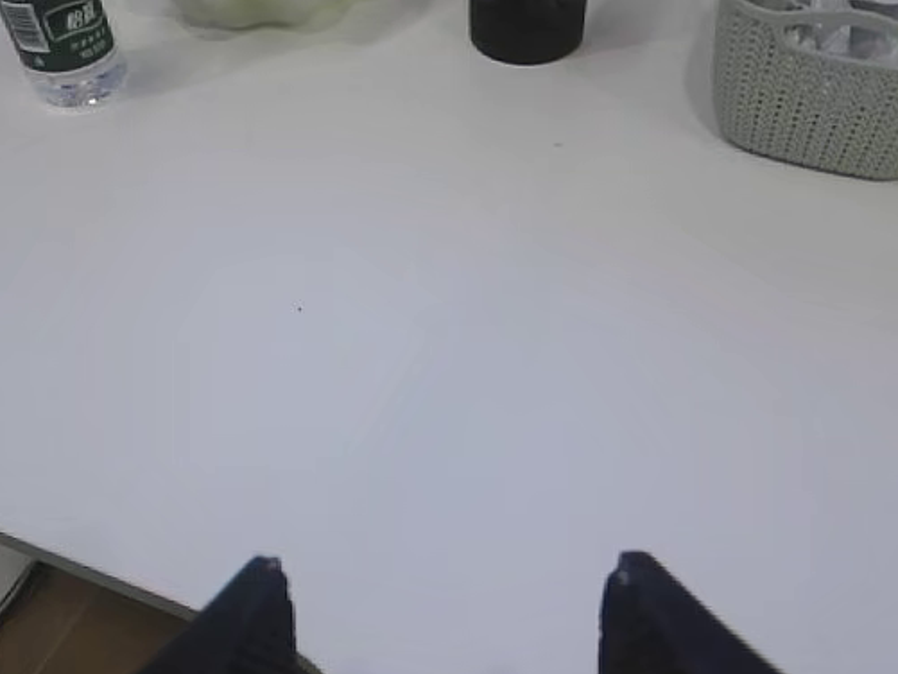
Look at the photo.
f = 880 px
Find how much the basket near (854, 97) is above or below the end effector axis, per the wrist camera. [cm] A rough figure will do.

2 up

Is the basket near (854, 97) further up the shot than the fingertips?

yes

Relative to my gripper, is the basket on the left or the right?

right

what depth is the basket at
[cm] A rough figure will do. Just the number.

47

